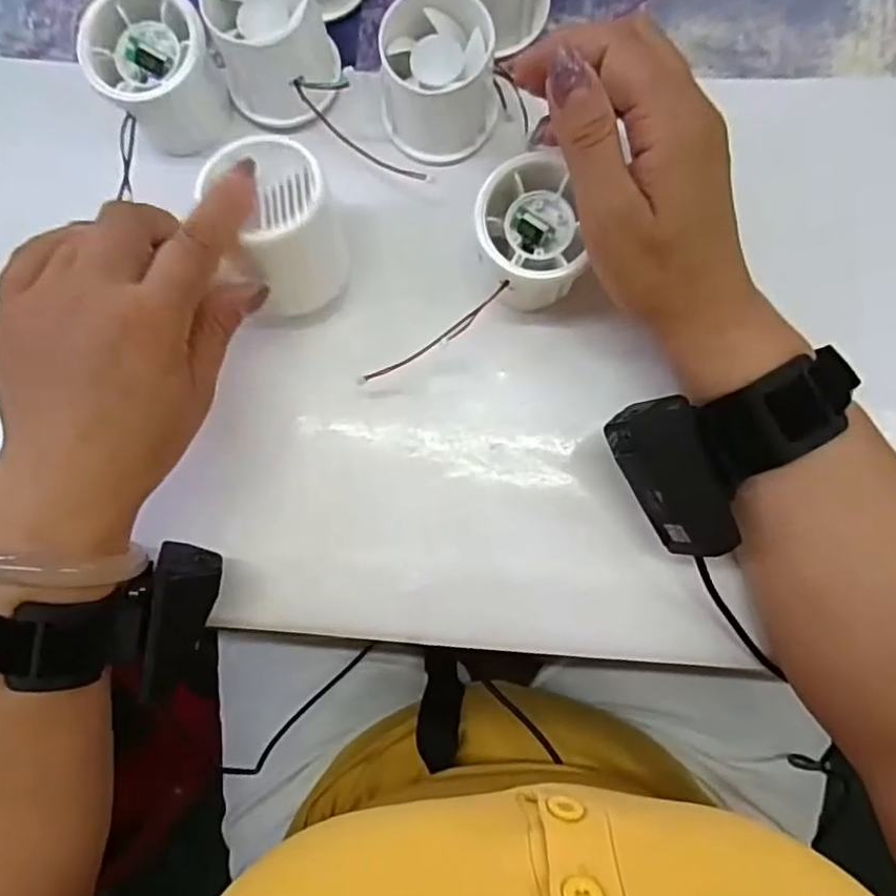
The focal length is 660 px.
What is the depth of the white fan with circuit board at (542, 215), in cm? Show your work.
Endpoints: (512, 157), (547, 307)
Actual span ≈ 7.2 cm
Apparent span = √((547 − 512)² + (307 − 157)²) = 154 px
Depth = focal length × actual span ÷ apparent span = 660 × 7.2 ÷ 154 = 30.9 cm
